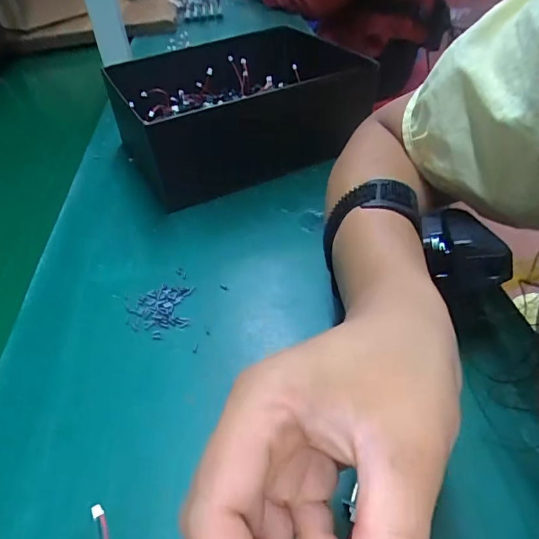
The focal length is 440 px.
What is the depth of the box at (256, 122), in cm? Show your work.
Opposite edges: (120, 140), (378, 71)
Actual span ≈ 27.9 cm
Apparent span = √((378 - 120)² + (140 - 71)²) = 267 px
Depth = focal length × actual span / apparent span = 440 × 27.9 / 267 = 46.0 cm
